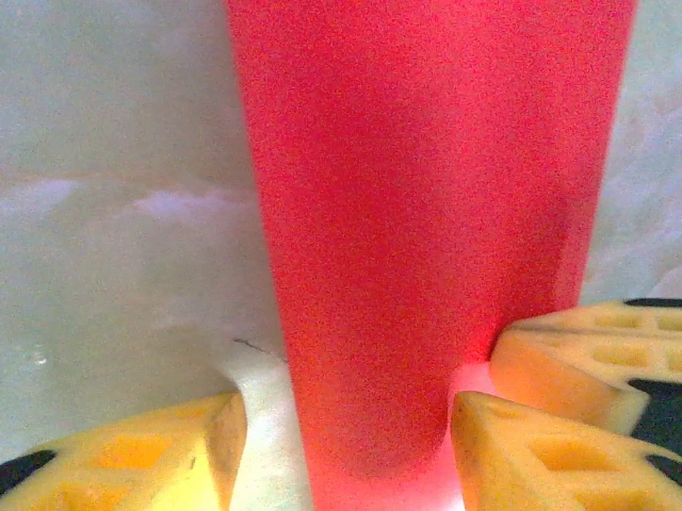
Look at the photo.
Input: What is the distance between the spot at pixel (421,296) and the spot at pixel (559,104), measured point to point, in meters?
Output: Around 0.053m.
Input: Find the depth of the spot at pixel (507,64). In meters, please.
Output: Around 0.085m.
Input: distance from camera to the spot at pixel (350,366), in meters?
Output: Around 0.100m.
